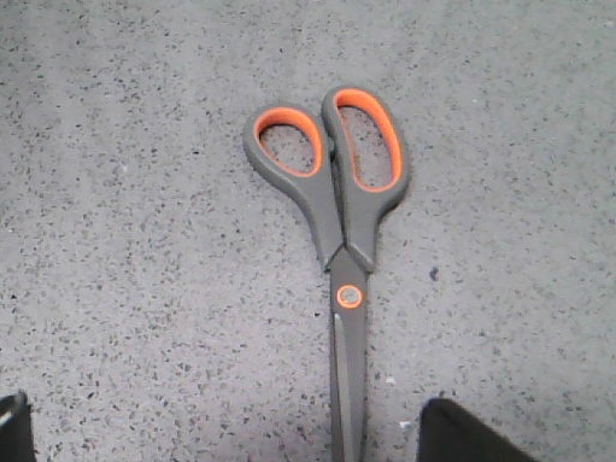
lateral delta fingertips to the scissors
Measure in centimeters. 5.2 centimetres to the right, approximately.
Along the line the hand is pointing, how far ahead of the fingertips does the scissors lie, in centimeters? That'd be 16.7 centimetres.
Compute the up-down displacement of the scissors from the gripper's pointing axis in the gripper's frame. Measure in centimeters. You need 0.4 centimetres up.
